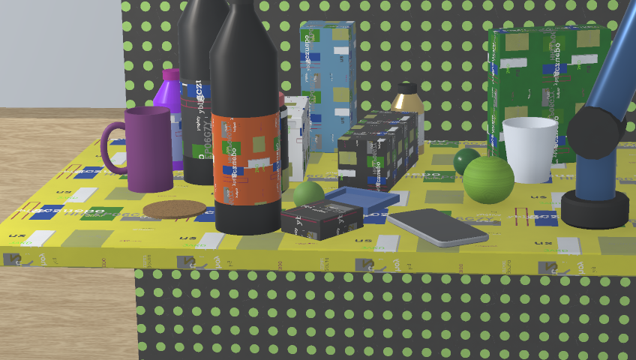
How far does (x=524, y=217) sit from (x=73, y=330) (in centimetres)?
196.6

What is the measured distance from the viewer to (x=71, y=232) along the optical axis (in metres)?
2.032

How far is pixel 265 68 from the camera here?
1.961 m

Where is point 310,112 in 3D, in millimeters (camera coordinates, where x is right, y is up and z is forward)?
(-11, 105, 2439)

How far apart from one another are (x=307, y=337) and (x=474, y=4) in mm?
695

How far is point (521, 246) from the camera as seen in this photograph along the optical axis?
1935 mm

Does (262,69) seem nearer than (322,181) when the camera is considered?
Yes

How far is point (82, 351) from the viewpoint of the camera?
380.7 cm

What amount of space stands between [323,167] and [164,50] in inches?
22.52

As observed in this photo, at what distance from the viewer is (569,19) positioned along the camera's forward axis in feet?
8.888

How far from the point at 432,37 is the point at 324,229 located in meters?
0.853

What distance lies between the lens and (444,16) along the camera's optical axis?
8.964 feet

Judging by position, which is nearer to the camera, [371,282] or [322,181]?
[322,181]

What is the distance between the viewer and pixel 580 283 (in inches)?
111.16

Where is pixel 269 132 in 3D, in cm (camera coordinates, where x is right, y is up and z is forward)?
(-6.2, 6.1, 198.5)

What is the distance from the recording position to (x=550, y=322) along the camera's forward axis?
9.344ft

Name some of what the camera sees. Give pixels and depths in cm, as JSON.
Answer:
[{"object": "bottle", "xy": [245, 125], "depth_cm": 196.9}, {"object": "tray", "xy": [363, 198], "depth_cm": 216.3}]

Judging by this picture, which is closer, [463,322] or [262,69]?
[262,69]
